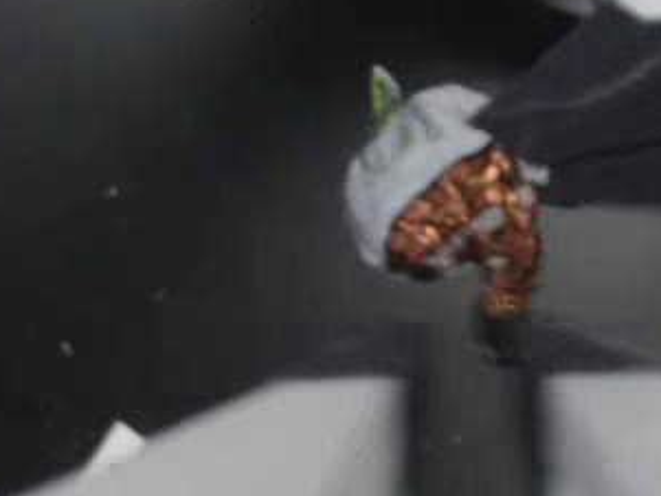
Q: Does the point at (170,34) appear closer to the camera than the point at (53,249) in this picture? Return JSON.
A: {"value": false}
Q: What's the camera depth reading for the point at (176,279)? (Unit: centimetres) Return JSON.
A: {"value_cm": 38.8}
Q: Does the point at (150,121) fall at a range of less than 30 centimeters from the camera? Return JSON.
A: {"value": false}
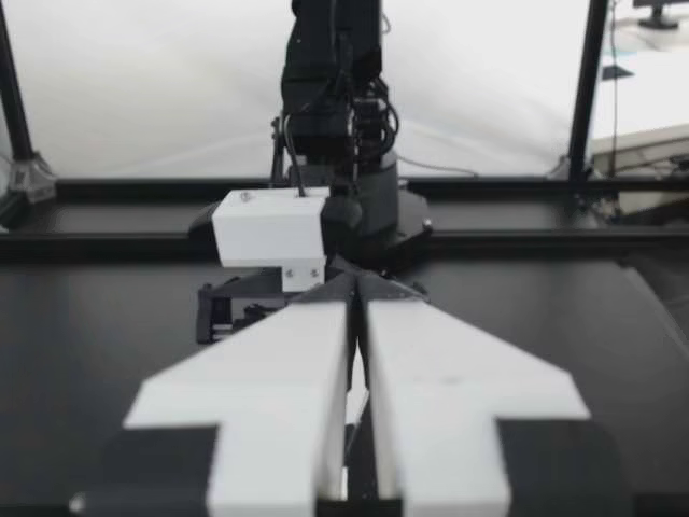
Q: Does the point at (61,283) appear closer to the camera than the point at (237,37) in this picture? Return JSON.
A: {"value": true}
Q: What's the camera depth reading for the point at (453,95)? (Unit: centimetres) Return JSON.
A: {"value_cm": 98.1}
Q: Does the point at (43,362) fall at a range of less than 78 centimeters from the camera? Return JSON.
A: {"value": true}
